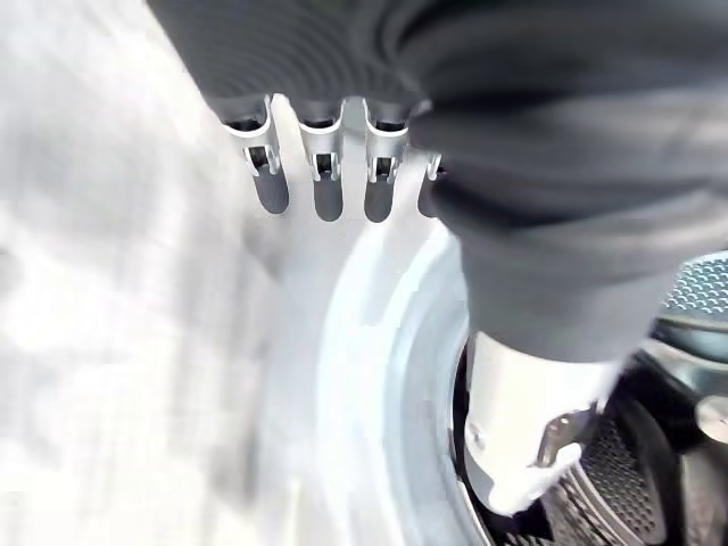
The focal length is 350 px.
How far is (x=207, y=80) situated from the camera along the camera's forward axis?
0.264 ft

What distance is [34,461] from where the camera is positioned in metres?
0.185

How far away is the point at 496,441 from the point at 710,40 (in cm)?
7.2

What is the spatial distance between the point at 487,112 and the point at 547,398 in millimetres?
49

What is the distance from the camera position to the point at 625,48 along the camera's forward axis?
1.59 inches

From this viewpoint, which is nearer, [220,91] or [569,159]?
[569,159]

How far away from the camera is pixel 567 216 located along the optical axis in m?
0.048

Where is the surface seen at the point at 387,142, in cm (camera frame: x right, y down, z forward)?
(0.6, -5.7, 13.5)

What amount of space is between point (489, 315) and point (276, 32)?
6.4cm

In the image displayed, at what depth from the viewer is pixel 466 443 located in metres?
0.088

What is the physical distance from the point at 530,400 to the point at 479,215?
0.116ft

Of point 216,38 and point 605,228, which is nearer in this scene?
point 605,228

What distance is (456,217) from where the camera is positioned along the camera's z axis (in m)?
0.062

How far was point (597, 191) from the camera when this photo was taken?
4.6 cm

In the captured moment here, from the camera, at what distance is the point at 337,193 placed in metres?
0.180

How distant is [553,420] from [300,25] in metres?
0.083

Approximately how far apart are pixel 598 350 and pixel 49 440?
0.856 feet

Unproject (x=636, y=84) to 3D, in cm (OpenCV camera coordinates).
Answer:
(3.1, -2.5, 4.2)

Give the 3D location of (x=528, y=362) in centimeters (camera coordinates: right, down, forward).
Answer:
(2.7, 1.2, 6.0)

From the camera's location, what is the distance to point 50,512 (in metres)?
0.184

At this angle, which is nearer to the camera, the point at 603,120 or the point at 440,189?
the point at 603,120
